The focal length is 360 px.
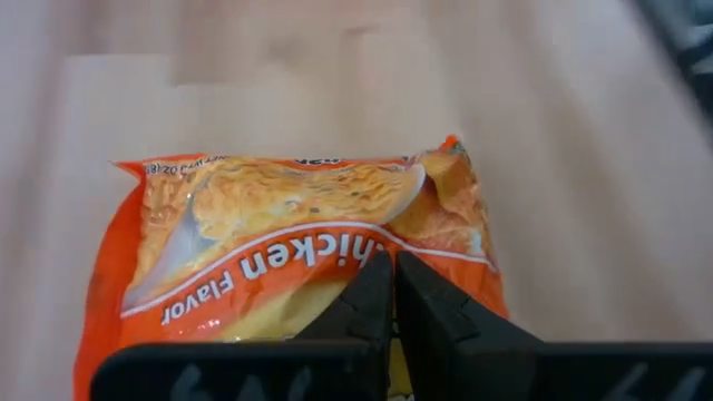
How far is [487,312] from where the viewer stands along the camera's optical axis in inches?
2.66

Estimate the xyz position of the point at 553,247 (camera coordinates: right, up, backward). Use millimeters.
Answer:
(76, -17, -141)

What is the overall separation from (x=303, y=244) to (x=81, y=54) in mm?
131

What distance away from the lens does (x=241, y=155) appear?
139 millimetres

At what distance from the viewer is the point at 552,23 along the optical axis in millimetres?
187

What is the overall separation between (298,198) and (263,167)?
18 millimetres

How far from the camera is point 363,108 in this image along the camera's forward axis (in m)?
0.154

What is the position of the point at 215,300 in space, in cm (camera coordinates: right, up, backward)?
(-3.8, -2.5, -9.5)

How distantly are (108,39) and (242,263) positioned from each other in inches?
4.92

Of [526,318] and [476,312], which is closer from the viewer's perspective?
[476,312]

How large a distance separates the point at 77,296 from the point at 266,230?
71 mm

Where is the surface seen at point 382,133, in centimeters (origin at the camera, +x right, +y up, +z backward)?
(1.0, 2.9, -15.0)

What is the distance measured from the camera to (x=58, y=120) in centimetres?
13.5

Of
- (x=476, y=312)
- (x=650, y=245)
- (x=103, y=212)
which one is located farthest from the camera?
(x=650, y=245)

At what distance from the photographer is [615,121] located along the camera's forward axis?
0.168 meters

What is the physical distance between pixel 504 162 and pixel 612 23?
0.116 meters

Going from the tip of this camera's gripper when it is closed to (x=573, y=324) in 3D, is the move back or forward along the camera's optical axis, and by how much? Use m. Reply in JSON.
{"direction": "forward", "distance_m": 0.022}

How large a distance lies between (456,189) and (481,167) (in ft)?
0.137

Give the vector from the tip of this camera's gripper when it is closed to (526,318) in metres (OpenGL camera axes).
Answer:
(0.051, -0.022, -0.021)

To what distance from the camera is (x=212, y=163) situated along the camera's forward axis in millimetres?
113

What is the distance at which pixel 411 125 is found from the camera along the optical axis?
0.154 m

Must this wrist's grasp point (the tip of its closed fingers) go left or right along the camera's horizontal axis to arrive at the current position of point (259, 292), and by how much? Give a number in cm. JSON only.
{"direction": "left", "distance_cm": 3.7}

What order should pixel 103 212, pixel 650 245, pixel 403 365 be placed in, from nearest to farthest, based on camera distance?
1. pixel 403 365
2. pixel 103 212
3. pixel 650 245

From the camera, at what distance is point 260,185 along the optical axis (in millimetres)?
109

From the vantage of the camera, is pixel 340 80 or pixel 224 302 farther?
pixel 340 80

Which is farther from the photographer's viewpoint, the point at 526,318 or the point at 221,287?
the point at 526,318

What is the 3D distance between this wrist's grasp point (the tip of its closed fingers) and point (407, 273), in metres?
0.022
